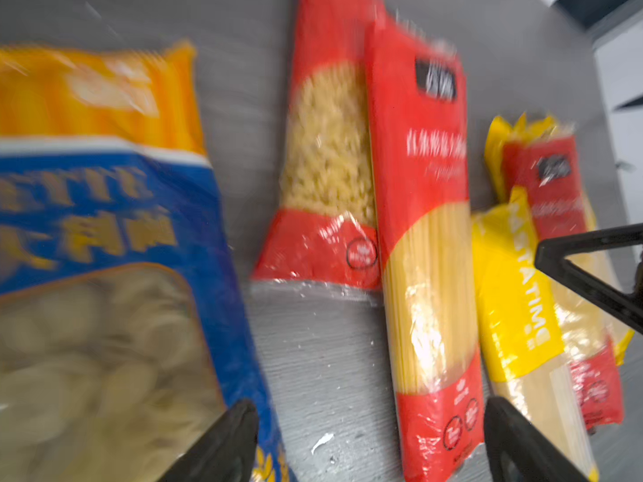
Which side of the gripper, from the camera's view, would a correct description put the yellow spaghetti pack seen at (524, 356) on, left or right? right
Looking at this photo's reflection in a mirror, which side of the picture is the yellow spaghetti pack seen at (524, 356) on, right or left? left
